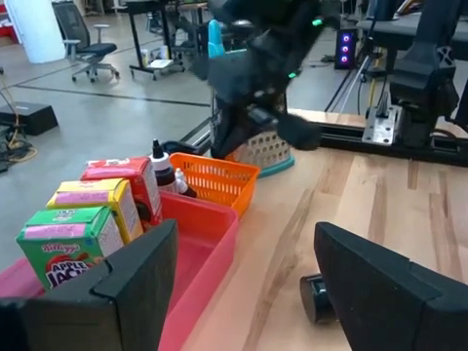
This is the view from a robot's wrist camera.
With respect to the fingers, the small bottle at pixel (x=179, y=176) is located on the left.
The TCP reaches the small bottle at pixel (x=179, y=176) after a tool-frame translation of 2.7 inches to the left, 4.2 inches down and 14.0 inches forward.
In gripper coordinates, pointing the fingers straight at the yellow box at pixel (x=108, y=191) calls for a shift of 4.7 inches to the left and 2.5 inches down.
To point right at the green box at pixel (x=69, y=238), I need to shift 5.4 inches to the left and 3.3 inches down.
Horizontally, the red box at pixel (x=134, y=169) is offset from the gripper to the left.
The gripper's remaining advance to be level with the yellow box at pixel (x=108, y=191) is 7.5 inches.
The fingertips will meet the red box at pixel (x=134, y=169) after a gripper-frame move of 4.1 inches to the left, 2.2 inches down and 9.3 inches forward.
